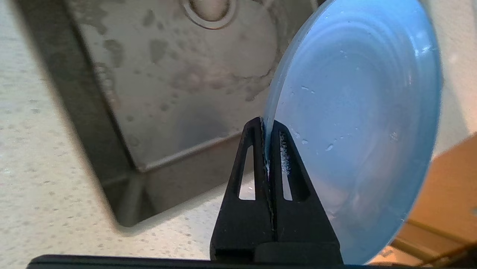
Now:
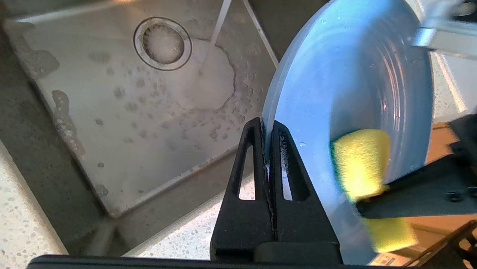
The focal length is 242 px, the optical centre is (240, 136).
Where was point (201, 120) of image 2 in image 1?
[236, 88]
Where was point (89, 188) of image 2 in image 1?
[121, 139]
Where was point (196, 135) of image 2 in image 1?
[229, 103]
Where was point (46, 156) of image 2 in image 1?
[87, 103]
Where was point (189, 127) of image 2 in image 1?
[223, 93]
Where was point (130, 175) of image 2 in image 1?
[160, 132]
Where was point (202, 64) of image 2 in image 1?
[246, 27]
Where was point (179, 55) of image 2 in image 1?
[223, 14]
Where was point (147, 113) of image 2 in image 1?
[184, 72]
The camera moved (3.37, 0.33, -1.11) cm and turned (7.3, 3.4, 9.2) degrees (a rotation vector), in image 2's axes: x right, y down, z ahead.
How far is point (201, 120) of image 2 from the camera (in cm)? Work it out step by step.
In image 1: (236, 88)
Lens distortion: small
Without the rotation = (236, 88) rotated by (-7.3, -3.4, -9.2) degrees = (217, 122)
Parallax in x = 217 − 201 = 16 px
Pixels from centre = 217 − 240 = -23 px
Depth = (focal length × move right − pixels from centre × move ahead) ÷ parallax = (242 × 3.37 − (-23) × (-1.11)) ÷ 16 = (815.54 − 25.53) ÷ 16 = 790.01 ÷ 16 = 49.4 cm
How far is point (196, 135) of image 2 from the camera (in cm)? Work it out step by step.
In image 1: (229, 103)
Lens distortion: small
Without the rotation = (229, 103) rotated by (-7.3, -3.4, -9.2) degrees = (212, 137)
Parallax in x = 212 − 196 = 16 px
Pixels from centre = 212 − 240 = -28 px
Depth = (focal length × move right − pixels from centre × move ahead) ÷ parallax = (242 × 3.37 − (-28) × (-1.11)) ÷ 16 = (815.54 − 31.08) ÷ 16 = 784.46 ÷ 16 = 49.0 cm
